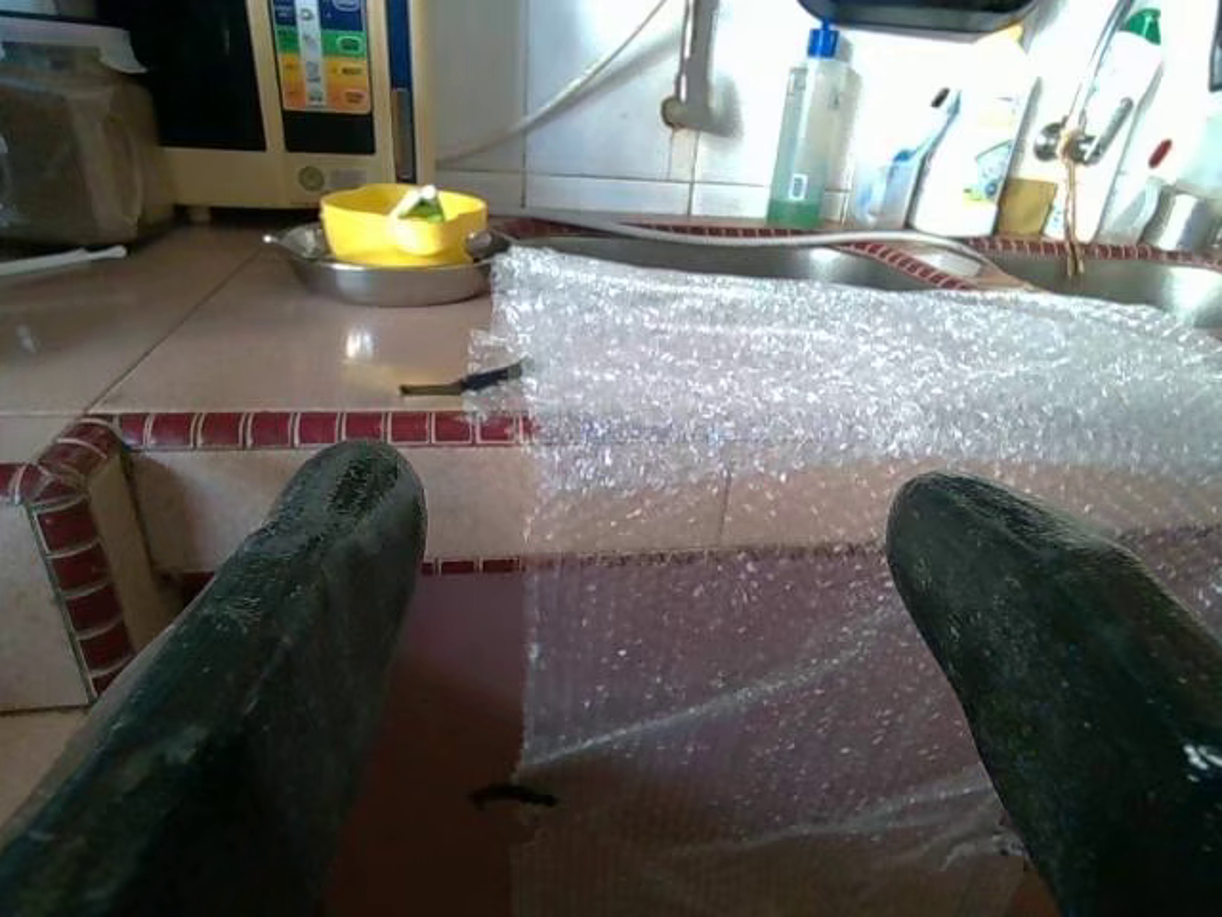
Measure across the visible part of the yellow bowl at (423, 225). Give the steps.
Actual size ≈ 10.4 cm
Edges: (323, 225), (485, 225)
Size in the image = 485 - 323 = 162 px
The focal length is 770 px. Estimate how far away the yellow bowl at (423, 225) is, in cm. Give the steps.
Depth = focal length · actual size / size in the image = 770 · 10.4 / 162 = 49.4 cm
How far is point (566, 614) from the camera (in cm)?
40.6
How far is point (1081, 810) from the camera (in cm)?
6.5
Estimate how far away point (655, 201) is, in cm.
88.5
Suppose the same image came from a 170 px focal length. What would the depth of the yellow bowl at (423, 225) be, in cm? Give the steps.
Depth = focal length · actual size / size in the image = 170 · 10.4 / 162 = 10.9 cm
